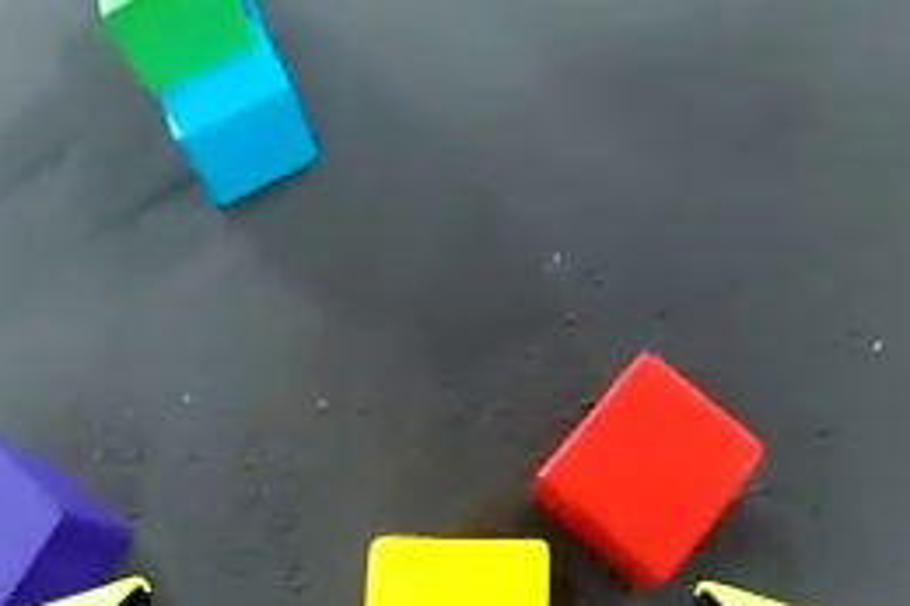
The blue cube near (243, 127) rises 3.2 cm from the table.
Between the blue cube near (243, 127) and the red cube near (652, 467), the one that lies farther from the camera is the blue cube.
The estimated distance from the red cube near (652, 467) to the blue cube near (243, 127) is 12.0 cm.
